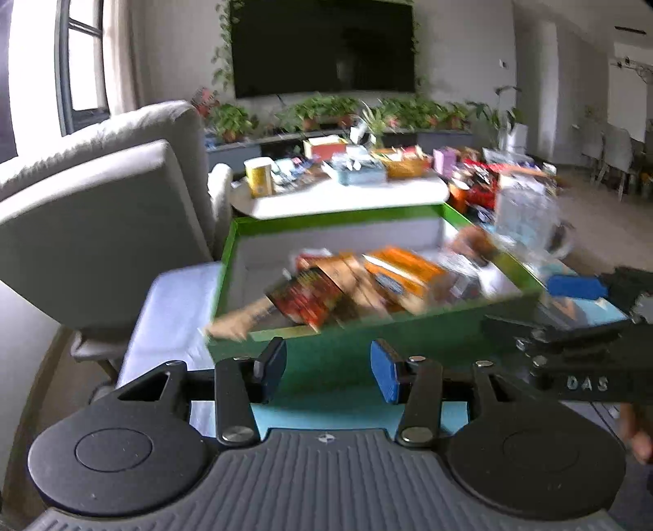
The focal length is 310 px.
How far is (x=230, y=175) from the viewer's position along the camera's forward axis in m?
0.944

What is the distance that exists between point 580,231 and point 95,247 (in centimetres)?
264.4

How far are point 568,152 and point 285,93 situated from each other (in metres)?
4.008

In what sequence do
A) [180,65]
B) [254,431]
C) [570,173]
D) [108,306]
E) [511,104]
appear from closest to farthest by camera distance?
[254,431] → [108,306] → [180,65] → [511,104] → [570,173]

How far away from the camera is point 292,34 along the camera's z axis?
1873mm

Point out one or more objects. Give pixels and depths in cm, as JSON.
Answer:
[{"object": "red packet", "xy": [310, 296], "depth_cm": 23.4}]

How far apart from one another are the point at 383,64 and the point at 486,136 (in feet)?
4.435

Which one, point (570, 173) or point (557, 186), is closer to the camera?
point (557, 186)

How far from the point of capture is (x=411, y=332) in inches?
8.11

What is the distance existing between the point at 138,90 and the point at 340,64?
5.299ft

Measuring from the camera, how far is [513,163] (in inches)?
87.24

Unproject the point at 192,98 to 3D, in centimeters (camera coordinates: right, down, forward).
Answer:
(-105.5, -138.2, 195.4)

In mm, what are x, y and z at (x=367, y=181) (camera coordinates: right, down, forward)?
(135, -303, 961)

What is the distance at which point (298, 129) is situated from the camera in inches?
88.72

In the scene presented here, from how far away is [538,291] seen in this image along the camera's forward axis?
211 millimetres

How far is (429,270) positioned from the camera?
0.256m

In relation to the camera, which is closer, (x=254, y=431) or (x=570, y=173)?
(x=254, y=431)

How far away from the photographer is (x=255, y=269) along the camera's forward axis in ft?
1.258
